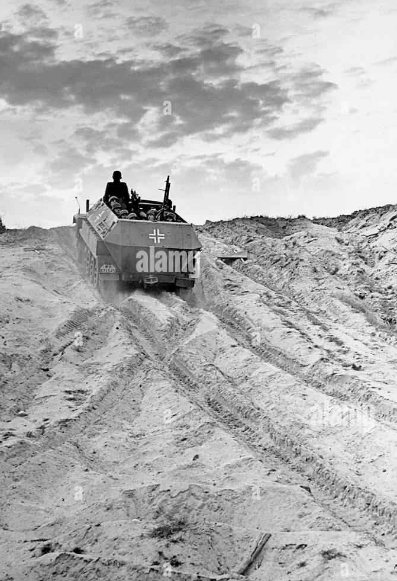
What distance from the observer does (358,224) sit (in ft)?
63.0

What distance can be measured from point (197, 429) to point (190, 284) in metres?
7.30

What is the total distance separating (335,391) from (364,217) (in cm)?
1168

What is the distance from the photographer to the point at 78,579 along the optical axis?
468cm

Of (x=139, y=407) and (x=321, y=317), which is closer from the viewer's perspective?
(x=139, y=407)

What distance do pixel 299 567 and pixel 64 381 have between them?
5040 mm

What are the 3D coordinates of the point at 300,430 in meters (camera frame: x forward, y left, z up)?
(7.53, -1.19, -1.63)

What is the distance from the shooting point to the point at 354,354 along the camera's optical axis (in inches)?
411

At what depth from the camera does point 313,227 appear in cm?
1972

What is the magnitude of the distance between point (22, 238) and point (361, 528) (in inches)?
684

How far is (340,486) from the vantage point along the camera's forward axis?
634cm

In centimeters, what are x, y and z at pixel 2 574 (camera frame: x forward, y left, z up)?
(486, 151, -219)

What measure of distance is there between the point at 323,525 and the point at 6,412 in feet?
14.5

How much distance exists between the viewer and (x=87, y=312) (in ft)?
40.9

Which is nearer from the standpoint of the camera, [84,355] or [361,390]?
[361,390]

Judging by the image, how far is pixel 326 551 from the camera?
512cm

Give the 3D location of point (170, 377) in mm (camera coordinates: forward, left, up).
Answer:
(9515, 425, -1296)

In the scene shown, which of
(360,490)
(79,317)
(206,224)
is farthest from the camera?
(206,224)

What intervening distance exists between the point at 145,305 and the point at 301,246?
6.25m

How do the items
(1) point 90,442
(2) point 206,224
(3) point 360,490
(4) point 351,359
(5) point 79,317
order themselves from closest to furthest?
(3) point 360,490
(1) point 90,442
(4) point 351,359
(5) point 79,317
(2) point 206,224

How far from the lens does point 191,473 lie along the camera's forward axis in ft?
21.0

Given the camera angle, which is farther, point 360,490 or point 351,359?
point 351,359

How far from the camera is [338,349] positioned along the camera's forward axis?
422 inches
